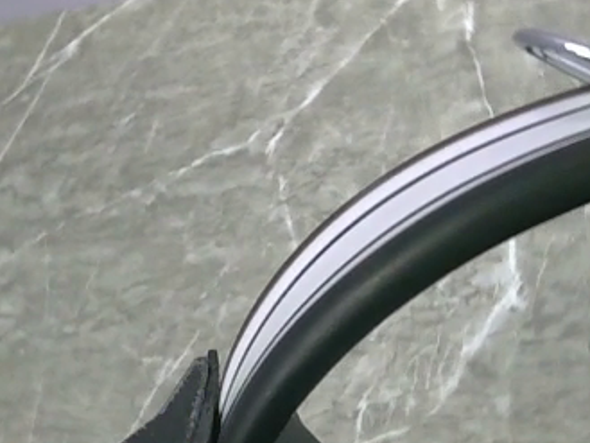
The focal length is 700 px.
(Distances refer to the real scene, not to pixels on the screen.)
spatial distance point x=485, y=112 to point x=406, y=273: 14.4 inches
closer: point x=70, y=255 or point x=454, y=235: Point x=454, y=235
sensor-to-point x=18, y=364 distance: 17.5 inches
estimated depth of point x=264, y=124: 18.7 inches
point-to-point distance point x=264, y=124–point x=18, y=364: 8.9 inches
point x=485, y=112 vs point x=406, y=273 farther: Point x=485, y=112
